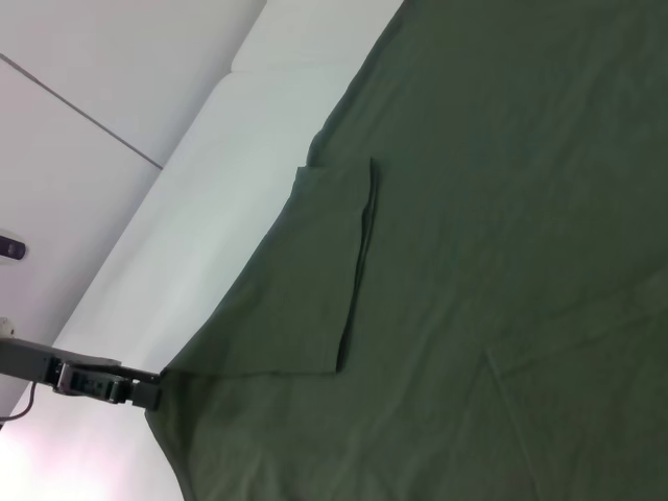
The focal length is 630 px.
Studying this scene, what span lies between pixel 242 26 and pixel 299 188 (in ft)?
1.446

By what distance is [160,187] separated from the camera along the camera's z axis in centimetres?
82.4

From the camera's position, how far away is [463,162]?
0.442 m

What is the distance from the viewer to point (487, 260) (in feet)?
1.264

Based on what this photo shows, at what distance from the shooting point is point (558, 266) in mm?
350

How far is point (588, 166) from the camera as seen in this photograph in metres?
0.370

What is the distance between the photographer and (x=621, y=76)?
386mm

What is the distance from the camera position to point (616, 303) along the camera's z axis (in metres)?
0.317

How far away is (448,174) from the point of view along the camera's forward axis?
1.467ft

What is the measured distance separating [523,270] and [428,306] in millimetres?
65

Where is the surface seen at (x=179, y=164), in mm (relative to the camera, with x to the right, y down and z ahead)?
(-208, -113, 817)

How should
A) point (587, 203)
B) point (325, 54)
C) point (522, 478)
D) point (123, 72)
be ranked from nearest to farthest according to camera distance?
1. point (522, 478)
2. point (587, 203)
3. point (325, 54)
4. point (123, 72)

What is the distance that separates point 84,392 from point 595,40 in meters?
0.407

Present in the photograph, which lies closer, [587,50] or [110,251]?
[587,50]

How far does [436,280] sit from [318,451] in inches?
5.19

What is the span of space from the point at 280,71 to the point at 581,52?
1.322 feet

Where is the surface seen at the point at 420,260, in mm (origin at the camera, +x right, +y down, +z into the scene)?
(54, 5, 424)

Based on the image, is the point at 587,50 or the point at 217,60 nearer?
the point at 587,50

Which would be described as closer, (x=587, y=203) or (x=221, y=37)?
(x=587, y=203)

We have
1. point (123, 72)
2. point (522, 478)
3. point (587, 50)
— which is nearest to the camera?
point (522, 478)

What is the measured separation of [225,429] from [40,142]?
49.1 cm

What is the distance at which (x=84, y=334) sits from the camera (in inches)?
29.68

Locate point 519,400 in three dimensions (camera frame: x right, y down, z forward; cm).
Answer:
(9.2, 7.6, 32.7)
